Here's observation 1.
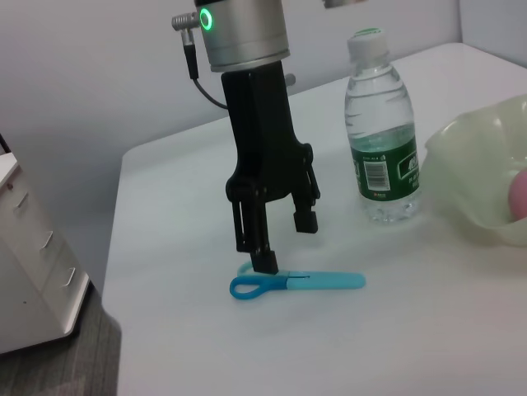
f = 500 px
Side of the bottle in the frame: right.
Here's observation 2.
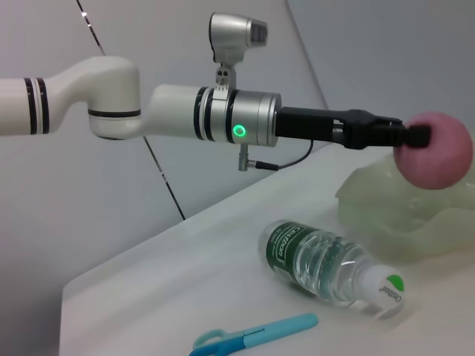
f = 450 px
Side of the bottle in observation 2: right.
